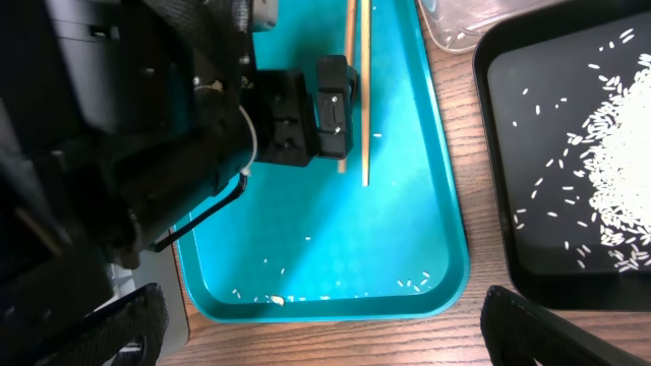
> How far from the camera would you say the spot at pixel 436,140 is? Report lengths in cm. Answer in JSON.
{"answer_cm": 25.6}
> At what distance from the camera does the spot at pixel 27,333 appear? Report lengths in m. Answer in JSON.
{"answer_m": 0.108}
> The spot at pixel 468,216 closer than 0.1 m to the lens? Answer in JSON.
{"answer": false}
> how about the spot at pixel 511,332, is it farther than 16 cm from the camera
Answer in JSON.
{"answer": false}
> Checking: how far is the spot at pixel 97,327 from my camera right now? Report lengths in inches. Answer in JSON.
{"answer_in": 2.7}
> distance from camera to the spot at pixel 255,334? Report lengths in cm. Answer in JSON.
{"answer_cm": 35.9}
